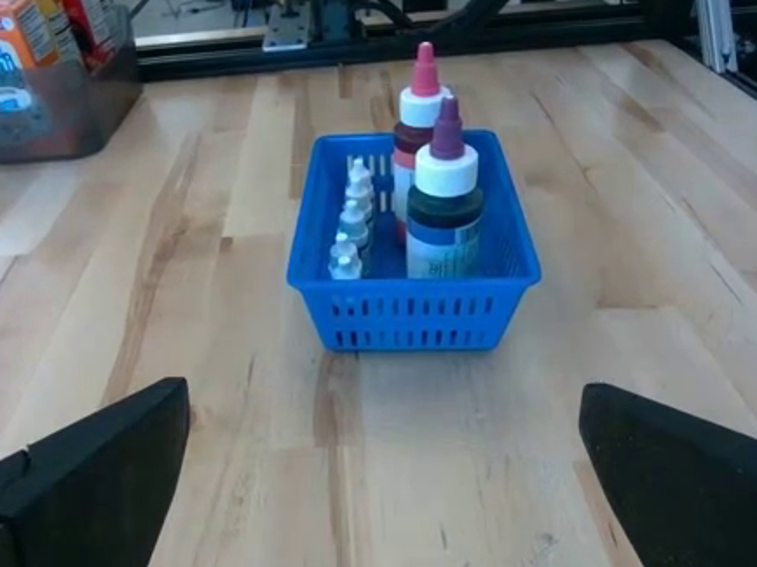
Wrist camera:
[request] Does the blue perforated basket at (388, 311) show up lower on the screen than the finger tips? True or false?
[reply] false
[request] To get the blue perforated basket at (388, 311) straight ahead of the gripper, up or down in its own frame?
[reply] down
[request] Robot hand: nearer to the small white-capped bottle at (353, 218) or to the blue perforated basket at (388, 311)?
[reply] the blue perforated basket
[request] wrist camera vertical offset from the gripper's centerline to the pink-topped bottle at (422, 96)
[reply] up 57 millimeters
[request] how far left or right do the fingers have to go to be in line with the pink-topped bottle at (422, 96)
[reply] right 35 millimeters
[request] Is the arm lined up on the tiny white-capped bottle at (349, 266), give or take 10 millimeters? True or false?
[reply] false
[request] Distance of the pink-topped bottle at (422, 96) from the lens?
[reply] 297 millimeters
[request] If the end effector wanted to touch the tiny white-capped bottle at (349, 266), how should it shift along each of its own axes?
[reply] left 4 millimeters / down 23 millimeters / forward 175 millimeters
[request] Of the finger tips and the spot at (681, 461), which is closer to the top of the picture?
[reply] the finger tips
